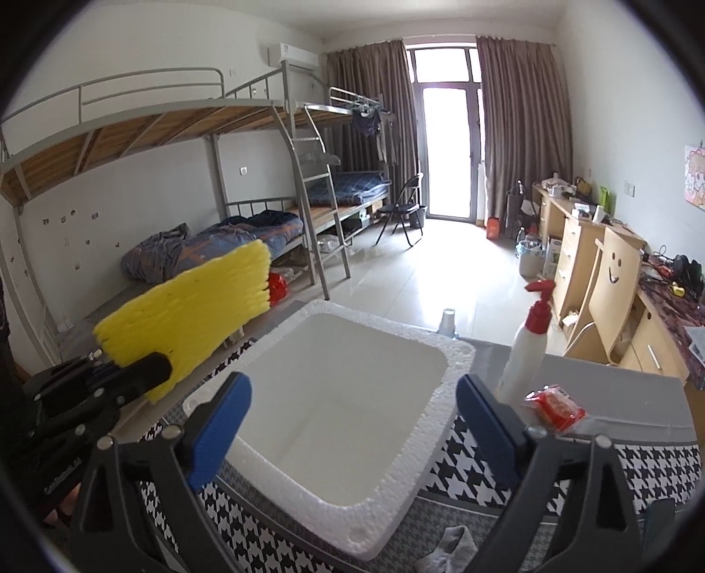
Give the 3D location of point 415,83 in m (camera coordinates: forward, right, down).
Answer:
(2.701, 0.849, -2.939)

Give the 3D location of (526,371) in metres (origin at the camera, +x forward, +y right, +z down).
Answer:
(0.234, 0.182, 0.074)

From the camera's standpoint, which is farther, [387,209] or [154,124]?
[387,209]

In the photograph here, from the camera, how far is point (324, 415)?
0.291 m

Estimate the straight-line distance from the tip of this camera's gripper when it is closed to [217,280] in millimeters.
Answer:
87

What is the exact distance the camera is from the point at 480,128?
105.70 inches

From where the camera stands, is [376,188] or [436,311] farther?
[376,188]

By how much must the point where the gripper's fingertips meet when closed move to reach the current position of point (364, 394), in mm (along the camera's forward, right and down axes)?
(150, 12, 64)

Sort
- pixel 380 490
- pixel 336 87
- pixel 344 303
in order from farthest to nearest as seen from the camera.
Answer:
pixel 336 87 > pixel 344 303 > pixel 380 490

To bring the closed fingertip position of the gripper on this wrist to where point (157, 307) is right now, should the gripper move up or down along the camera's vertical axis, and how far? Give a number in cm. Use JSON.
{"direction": "up", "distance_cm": 3.3}

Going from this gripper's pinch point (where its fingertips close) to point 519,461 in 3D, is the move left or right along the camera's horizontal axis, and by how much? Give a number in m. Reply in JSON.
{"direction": "right", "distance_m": 0.048}

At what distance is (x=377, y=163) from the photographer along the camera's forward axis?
3420mm

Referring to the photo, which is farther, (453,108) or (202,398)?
(453,108)

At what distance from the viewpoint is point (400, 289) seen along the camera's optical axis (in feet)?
6.870

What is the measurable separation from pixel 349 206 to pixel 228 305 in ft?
9.494

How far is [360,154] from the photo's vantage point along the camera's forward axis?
3474 mm

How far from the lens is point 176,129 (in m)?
1.280

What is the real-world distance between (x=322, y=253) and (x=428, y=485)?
1954 millimetres

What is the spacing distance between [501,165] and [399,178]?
1386 millimetres

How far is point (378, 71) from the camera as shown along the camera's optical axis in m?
2.661

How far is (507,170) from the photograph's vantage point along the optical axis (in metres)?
2.673

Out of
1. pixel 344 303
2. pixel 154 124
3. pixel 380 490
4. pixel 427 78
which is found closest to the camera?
pixel 380 490

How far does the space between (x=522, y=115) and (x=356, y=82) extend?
7.454 feet

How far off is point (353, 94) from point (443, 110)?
138.0 cm

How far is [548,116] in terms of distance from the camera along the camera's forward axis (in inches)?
80.42

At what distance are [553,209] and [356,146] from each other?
2.763 m

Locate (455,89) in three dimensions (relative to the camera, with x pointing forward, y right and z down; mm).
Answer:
(2552, 1347, -2771)
